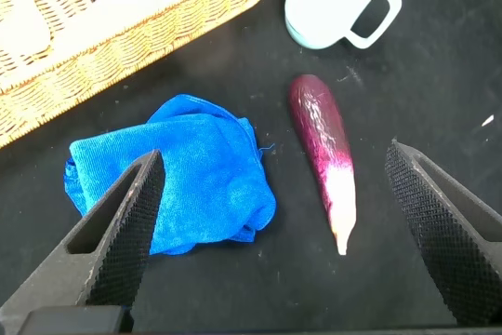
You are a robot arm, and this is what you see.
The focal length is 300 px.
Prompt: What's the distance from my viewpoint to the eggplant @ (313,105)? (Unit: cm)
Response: Around 28 centimetres.

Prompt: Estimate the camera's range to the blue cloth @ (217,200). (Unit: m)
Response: Around 0.24 metres.

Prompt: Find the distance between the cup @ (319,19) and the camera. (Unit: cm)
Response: Around 30 centimetres.

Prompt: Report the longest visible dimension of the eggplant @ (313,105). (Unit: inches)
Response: Around 6 inches.

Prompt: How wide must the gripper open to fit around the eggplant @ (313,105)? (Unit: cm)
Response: Around 4 centimetres.

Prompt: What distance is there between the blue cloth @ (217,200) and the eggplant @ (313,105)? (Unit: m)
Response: Around 0.13 metres.

